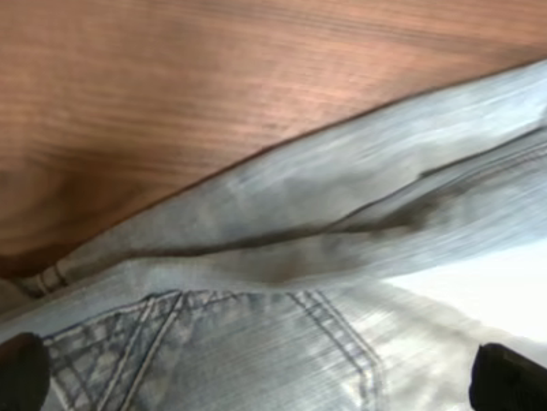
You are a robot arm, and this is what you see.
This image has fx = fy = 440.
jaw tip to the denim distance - 130 mm.
